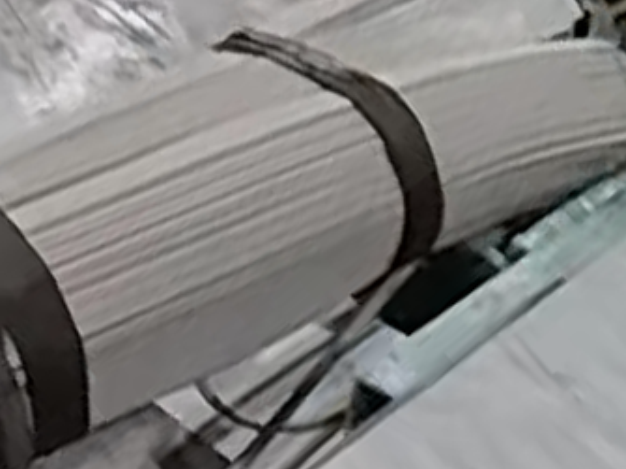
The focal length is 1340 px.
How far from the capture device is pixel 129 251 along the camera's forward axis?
3.495 ft

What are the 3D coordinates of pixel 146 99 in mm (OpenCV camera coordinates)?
(-150, -121, 1205)

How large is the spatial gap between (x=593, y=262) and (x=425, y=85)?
291mm

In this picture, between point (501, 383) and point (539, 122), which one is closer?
point (501, 383)

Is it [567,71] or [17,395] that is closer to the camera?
[17,395]

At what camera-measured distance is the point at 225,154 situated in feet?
3.781

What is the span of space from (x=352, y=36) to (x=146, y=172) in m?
0.295

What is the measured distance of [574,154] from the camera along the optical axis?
1261mm

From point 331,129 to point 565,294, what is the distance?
0.279m

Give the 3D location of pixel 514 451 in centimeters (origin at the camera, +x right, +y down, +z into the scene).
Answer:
(12.7, 13.6, 84.7)

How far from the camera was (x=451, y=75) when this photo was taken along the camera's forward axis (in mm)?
1281

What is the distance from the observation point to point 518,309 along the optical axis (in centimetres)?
98.8

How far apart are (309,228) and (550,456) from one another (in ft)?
1.156

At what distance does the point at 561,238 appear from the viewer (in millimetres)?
1092

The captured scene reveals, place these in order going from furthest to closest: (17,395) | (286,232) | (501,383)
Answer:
(286,232) → (17,395) → (501,383)

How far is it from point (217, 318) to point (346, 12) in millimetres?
397

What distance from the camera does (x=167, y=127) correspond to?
116.6cm

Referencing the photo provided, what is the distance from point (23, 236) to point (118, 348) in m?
0.115

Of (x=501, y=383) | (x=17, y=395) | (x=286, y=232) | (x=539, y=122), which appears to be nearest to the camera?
(x=501, y=383)

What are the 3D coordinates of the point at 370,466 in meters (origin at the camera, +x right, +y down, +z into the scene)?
(0.035, 0.140, 0.813)

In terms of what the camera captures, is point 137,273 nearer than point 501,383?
No

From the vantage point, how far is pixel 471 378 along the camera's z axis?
89.7 cm

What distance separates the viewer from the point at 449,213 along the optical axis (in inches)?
48.95
